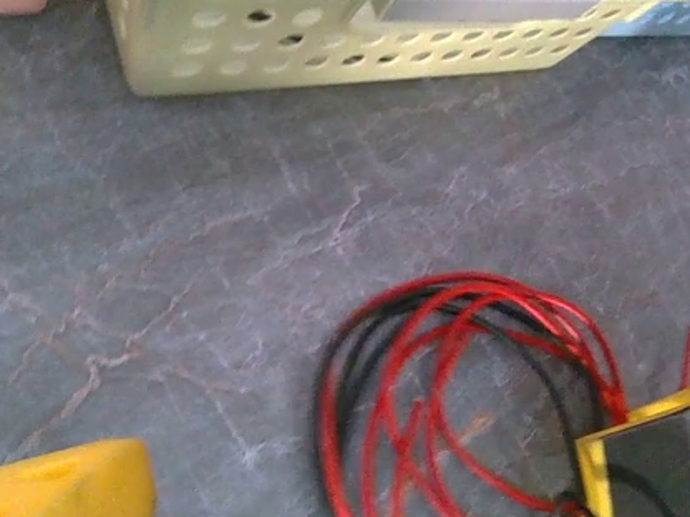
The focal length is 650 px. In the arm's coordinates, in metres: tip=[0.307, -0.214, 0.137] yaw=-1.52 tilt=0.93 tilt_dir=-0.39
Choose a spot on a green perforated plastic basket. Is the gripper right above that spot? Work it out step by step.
Green perforated plastic basket: pixel (231, 15)
Where the gripper would land: (223, 472)
Gap right in the image: about -0.022 m
Gap up in the image: about 0.116 m
Image right, in the arm's axes = (cos(yaw), sin(yaw)) = (cos(-1.52), sin(-1.52)) = (0.051, -0.999)
Image up, in the arm's axes = (-sin(yaw), cos(yaw)) = (0.999, 0.051)
Move = gap right * image right + gap up * image up = -0.022 * (0.051, -0.999) + 0.116 * (0.999, 0.051) = (0.115, 0.028) m
New position = tip + move = (0.307, -0.214) + (0.115, 0.028) = (0.422, -0.186) m
Length of the move = sqrt(0.115^2 + 0.028^2) = 0.118 m
Lined up (within 0.02 m)? 0.118 >= 0.02, so no
